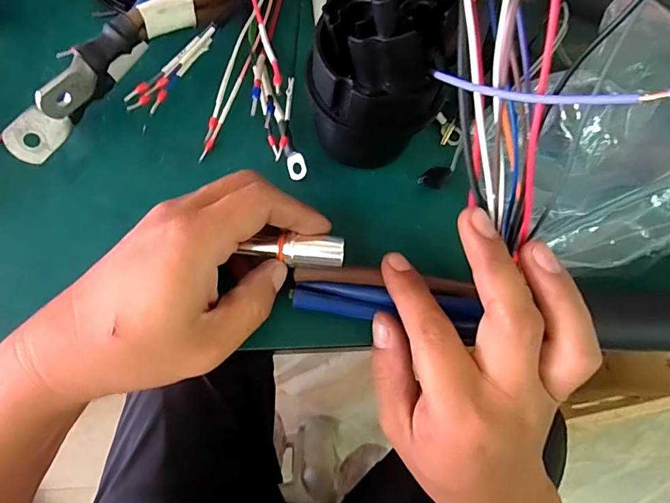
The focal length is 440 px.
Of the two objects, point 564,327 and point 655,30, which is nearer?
point 564,327

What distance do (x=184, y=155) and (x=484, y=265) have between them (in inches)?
7.43

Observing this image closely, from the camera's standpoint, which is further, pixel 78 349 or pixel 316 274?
pixel 316 274

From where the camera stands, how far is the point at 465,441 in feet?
0.625

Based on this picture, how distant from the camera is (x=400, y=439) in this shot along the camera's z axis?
0.719 ft

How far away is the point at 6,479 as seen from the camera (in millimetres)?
193

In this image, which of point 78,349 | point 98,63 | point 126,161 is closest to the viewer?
point 78,349

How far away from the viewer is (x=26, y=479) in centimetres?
20.4

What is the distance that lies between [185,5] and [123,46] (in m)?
0.043

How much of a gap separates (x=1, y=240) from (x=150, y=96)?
0.397ft

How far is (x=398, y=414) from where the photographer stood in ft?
0.722

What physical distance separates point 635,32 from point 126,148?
0.305 meters

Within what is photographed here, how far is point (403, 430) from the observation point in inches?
8.60

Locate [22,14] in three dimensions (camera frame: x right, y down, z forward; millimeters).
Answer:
(-221, -168, 287)

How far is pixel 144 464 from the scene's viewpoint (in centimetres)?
42.1

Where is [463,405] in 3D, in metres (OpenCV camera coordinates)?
(0.053, 0.064, 0.189)

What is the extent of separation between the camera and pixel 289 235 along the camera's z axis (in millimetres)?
225

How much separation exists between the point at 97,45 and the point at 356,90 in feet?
0.494

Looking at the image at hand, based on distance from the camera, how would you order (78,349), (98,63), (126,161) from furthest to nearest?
(126,161) > (98,63) > (78,349)

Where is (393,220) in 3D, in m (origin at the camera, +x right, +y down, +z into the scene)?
(0.035, -0.020, 0.269)

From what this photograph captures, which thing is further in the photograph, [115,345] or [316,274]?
[316,274]

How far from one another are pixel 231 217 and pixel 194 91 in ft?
0.418

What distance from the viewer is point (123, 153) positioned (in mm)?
266
